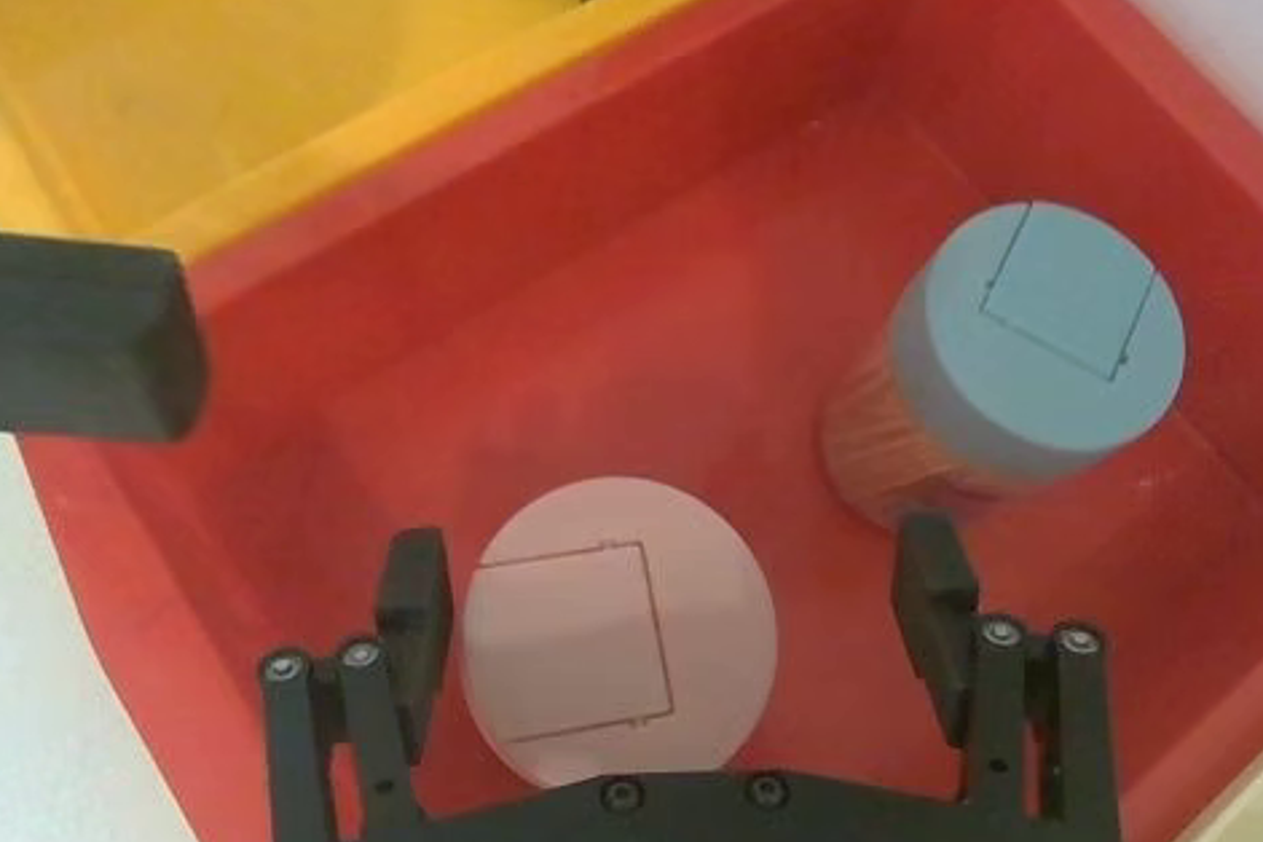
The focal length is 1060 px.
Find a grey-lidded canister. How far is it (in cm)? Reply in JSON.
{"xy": [1028, 344], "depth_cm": 18.6}
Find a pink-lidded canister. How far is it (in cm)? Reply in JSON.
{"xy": [620, 639], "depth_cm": 16.1}
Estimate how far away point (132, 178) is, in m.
0.272
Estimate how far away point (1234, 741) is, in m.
0.175
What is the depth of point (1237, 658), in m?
0.192
